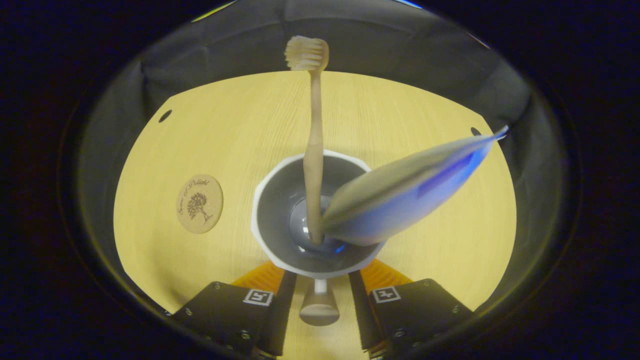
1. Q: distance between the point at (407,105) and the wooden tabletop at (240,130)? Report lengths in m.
Going straight from the point at (407,105) to the wooden tabletop at (240,130) covers 0.310 metres.
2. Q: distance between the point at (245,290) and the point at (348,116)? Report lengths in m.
Going straight from the point at (245,290) to the point at (348,116) covers 0.264 metres.
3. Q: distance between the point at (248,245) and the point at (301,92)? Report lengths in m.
Going straight from the point at (248,245) to the point at (301,92) covers 0.292 metres.
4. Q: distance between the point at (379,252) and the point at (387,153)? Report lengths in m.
Going straight from the point at (379,252) to the point at (387,153) covers 0.144 metres.
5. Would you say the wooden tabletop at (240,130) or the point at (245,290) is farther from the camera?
Looking at the wooden tabletop at (240,130) and the point at (245,290), the one further back is the wooden tabletop at (240,130).
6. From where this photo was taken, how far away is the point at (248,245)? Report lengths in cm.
Measured from the camera, the point at (248,245) is 15.6 centimetres away.
